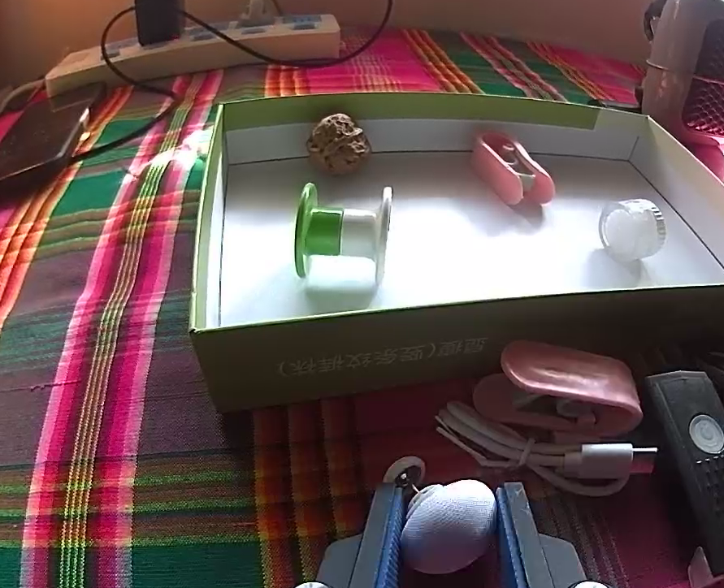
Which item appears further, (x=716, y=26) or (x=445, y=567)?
(x=716, y=26)

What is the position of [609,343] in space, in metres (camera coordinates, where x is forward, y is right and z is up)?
(0.155, 0.084, -0.015)

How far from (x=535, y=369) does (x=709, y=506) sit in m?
0.063

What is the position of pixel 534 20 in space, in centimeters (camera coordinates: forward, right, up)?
(48.8, 17.8, 32.0)

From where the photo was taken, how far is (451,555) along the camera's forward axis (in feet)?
0.324

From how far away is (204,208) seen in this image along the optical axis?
15.9cm

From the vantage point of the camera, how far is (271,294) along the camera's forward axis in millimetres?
178

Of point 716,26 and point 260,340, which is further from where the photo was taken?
point 716,26

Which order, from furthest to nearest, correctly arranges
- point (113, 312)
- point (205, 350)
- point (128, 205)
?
point (128, 205)
point (113, 312)
point (205, 350)

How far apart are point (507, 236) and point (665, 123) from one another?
0.223 metres

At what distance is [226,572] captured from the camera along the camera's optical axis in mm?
110

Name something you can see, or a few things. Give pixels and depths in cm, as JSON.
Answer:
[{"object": "pale egg-shaped ball", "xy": [449, 525], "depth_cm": 9.7}]

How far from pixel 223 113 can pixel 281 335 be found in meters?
0.141

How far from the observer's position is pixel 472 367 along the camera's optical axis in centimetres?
14.9

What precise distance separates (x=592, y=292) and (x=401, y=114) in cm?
14.8

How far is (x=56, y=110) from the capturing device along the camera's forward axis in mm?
304

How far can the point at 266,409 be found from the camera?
145 millimetres

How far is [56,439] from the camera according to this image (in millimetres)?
135
